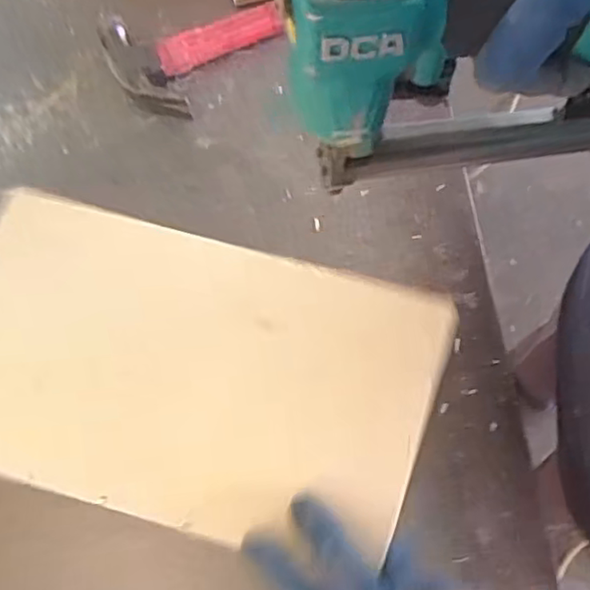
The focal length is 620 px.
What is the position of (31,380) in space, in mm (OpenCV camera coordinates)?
(-183, 64, 466)

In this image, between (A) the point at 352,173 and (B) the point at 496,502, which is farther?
(B) the point at 496,502

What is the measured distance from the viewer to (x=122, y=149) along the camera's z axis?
2.236ft

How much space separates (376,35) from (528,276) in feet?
3.845

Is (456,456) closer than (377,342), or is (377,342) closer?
(377,342)

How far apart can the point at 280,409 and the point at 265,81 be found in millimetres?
380

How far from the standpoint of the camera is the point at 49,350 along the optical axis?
1.547 ft

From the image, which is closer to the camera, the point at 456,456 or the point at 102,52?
the point at 456,456

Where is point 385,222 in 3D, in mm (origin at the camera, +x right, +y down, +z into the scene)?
(90, -68, 608)

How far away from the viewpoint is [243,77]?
26.99 inches

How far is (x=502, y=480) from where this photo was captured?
507mm

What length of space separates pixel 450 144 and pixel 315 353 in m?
0.167

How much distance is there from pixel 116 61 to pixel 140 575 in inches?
19.63

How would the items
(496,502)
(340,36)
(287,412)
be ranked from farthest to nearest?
(496,502) > (287,412) > (340,36)

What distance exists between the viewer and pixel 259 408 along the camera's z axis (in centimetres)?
43.8

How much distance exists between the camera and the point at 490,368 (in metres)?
0.545

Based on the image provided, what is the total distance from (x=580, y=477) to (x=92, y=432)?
1.597ft

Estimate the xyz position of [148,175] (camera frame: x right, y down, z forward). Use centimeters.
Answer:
(-13.9, -11.2, 66.3)

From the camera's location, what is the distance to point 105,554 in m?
0.536

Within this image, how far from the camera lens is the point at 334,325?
447 millimetres

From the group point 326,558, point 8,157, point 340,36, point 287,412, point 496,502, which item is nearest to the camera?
point 340,36

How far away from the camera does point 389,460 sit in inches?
16.06

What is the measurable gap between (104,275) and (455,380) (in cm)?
30.1
